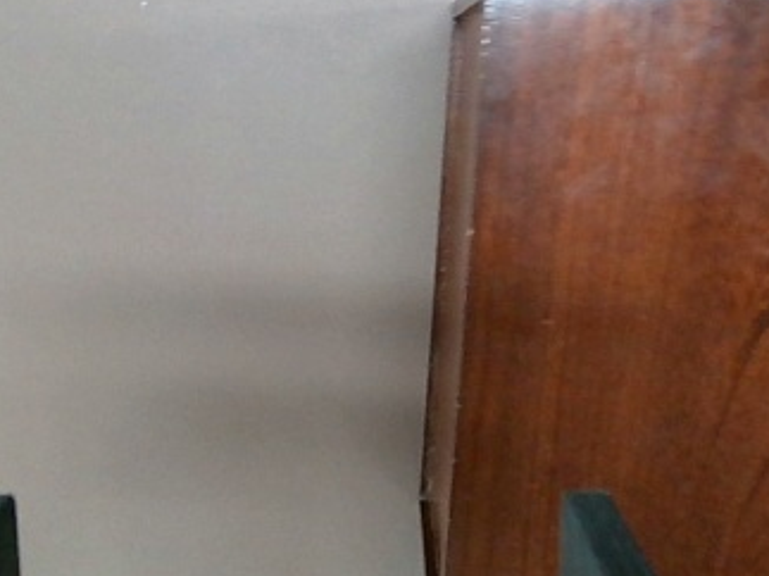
1. According to the camera on the gripper, do we move up or down to point at the wooden box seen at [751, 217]? Format: JSON
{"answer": "up"}
2. is the wooden box left of the jaws
Format: JSON
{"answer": false}
3. In gripper-forward terms, how far away is the wooden box from the tips (m)? Format: JSON
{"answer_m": 0.236}
